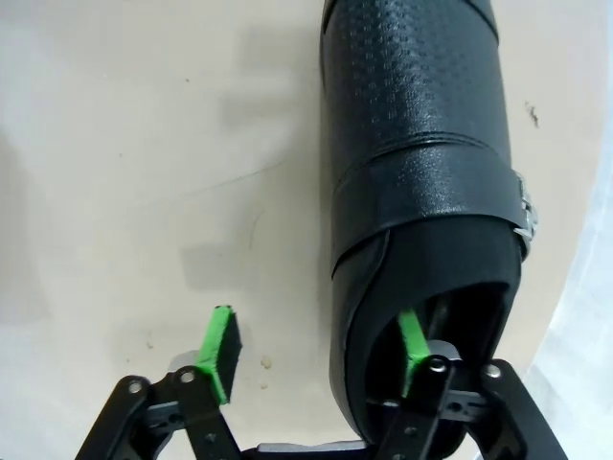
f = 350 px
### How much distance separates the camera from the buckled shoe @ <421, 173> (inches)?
3.7in

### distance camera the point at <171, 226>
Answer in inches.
6.9in

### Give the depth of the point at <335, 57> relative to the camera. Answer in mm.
120mm

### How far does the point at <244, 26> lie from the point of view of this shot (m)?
0.141m

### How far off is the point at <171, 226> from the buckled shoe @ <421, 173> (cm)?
13.4cm

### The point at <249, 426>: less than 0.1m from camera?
nope

